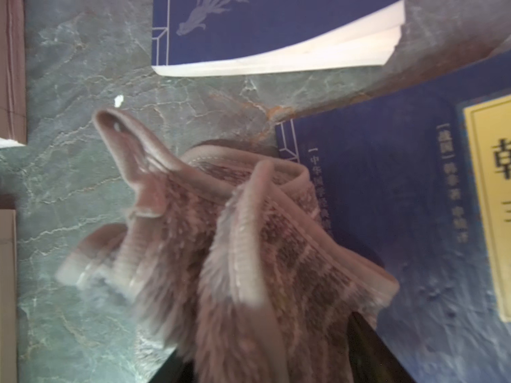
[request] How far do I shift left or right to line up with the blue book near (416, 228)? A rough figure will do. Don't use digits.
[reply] Right by six centimetres.
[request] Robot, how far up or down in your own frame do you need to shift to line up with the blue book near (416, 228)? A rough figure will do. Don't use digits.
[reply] Up by three centimetres.
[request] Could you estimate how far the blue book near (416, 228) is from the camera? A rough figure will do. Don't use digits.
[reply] Eleven centimetres.
